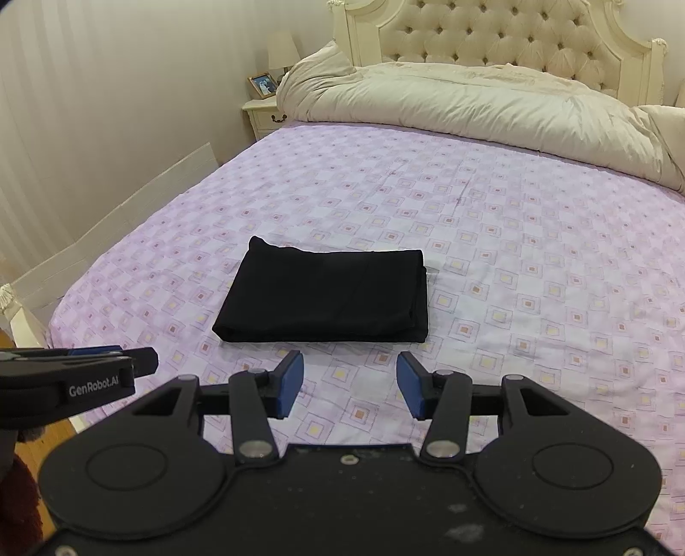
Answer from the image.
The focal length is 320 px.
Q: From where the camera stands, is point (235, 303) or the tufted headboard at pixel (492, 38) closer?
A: point (235, 303)
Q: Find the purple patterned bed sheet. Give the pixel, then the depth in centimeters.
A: (534, 273), 44.7 cm
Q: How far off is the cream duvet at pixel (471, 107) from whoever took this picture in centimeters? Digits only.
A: 81.4
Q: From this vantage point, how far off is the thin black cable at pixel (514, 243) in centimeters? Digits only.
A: Not in view
